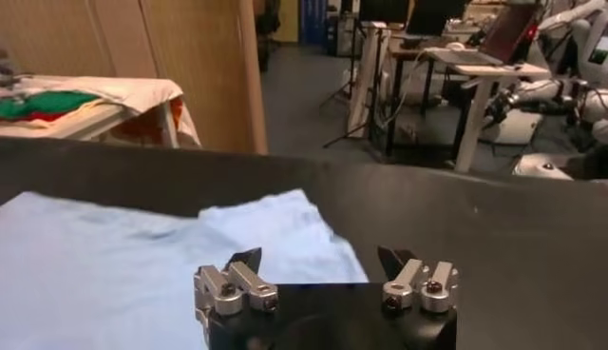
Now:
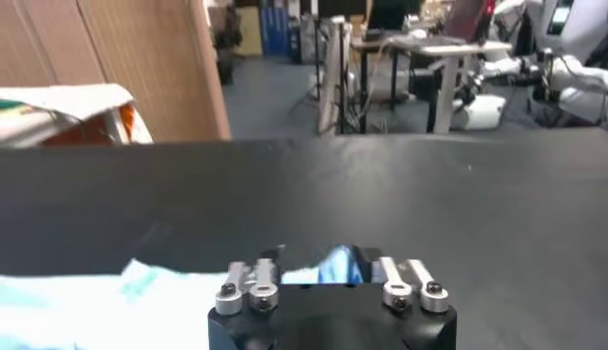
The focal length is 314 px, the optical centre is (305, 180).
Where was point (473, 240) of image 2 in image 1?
[462, 274]
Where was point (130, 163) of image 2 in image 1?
[193, 169]
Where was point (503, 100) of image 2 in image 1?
[538, 116]
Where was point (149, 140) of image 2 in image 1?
[193, 132]
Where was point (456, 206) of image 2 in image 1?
[455, 244]
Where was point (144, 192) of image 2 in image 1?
[208, 199]
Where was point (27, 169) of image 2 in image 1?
[112, 165]
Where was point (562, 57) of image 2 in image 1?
[597, 91]
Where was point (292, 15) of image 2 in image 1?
[331, 5]
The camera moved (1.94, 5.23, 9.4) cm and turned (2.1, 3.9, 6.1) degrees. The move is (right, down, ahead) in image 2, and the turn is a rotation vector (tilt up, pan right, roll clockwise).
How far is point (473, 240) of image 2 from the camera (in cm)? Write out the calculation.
Same point in image 1: (462, 274)
Lens distortion: small
Corrected for the turn = (462, 274) rotated by (-2.1, -3.9, -6.1) degrees = (447, 268)
Parallax in y = 268 − 240 = 28 px
Pixels from centre = 268 − 180 = 88 px
Depth = (focal length × move down − pixels from centre × move ahead) / parallax = (314 × 5.23 − 88 × 9.4) / 28 = (1642.22 − 827.2) / 28 = 815.02 / 28 = 29.1 cm
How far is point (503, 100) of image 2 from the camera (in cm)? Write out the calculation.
Same point in image 1: (538, 116)
Lens distortion: small
Corrected for the turn = (538, 116) rotated by (-2.1, -3.9, -6.1) degrees = (498, 109)
Parallax in y = 109 − 100 = 9 px, too small to triangulate
Depth by eye ≈ 249.2 cm
